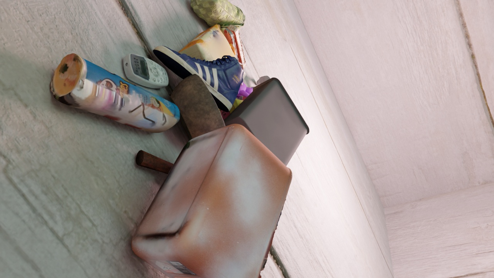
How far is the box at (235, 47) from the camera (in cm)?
112.7
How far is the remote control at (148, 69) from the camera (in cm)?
74.9
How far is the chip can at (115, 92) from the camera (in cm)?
62.5
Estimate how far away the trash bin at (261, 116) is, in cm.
93.3
